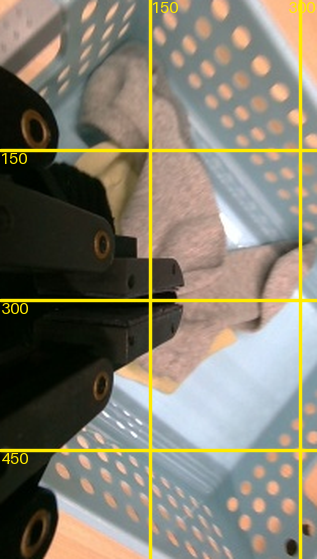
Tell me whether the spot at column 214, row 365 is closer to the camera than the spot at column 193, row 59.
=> no
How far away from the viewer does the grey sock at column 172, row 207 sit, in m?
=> The depth is 0.209 metres.
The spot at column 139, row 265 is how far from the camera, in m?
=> The spot at column 139, row 265 sits about 0.091 metres away.
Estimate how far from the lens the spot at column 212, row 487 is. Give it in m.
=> Roughly 0.270 metres from the viewpoint.
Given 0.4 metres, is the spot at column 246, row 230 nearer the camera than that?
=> yes
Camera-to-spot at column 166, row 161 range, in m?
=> 0.193 metres or so.
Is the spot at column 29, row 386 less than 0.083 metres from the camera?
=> yes
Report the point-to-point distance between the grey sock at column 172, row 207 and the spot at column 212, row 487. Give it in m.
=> Looks like 0.218 metres.
